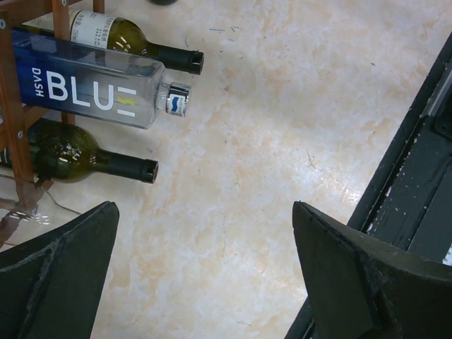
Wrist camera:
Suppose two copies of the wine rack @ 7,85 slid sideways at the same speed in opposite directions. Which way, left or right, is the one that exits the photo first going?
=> left
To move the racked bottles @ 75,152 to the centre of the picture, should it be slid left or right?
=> right
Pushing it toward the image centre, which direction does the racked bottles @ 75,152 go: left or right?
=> right
